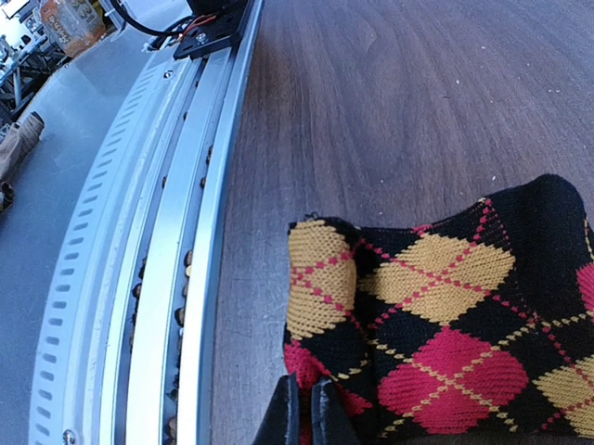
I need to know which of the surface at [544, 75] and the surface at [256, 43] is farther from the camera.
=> the surface at [256, 43]
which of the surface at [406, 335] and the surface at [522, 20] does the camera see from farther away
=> the surface at [522, 20]
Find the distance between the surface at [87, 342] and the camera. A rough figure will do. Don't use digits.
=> thirteen centimetres
